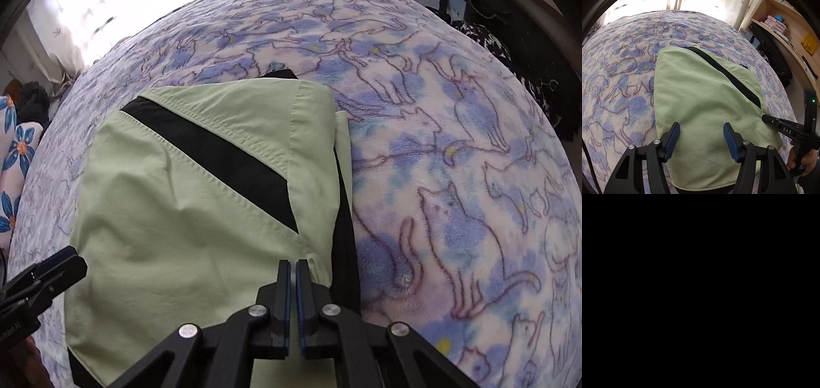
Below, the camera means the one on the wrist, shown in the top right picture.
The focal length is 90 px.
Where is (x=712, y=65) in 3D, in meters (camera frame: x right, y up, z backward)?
(0.027, 0.081, -0.201)

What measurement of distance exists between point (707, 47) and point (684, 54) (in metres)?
0.182

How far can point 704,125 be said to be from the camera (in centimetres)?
12.6

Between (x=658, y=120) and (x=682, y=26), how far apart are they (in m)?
0.459

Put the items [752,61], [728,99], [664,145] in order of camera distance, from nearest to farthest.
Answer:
[664,145]
[728,99]
[752,61]

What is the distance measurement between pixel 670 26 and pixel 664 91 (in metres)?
0.403

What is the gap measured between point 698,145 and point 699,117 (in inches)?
1.56

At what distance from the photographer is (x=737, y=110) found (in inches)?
6.48

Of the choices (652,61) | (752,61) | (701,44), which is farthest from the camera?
(752,61)

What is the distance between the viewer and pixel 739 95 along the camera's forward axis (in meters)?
0.182

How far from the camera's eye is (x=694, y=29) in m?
0.360

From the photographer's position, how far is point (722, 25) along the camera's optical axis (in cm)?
55.0

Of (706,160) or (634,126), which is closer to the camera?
(706,160)

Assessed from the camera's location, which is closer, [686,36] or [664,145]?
[664,145]

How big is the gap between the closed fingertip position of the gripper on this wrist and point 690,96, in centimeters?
4.5

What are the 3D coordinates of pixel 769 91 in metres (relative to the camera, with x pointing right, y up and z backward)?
(0.293, 0.041, -0.312)

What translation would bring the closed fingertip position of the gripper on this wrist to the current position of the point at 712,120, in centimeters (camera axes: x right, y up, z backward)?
(1.8, 0.7, -0.2)

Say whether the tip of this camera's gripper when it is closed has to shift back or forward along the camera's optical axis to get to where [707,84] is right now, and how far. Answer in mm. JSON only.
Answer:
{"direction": "forward", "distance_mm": 24}

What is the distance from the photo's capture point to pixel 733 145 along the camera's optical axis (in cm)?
7.7

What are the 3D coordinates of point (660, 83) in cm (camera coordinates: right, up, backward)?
(-6.8, 3.1, -14.4)

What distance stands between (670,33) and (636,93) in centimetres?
31.3

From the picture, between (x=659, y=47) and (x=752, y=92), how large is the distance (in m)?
0.320

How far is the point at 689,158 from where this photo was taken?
9.9 centimetres

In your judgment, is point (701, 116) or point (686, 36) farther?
point (686, 36)

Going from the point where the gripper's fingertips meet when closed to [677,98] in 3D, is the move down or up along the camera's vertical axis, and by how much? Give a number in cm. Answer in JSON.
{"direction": "up", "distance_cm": 3.8}

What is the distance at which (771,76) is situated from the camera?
1.188 ft

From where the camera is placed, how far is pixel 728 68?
22.7 centimetres
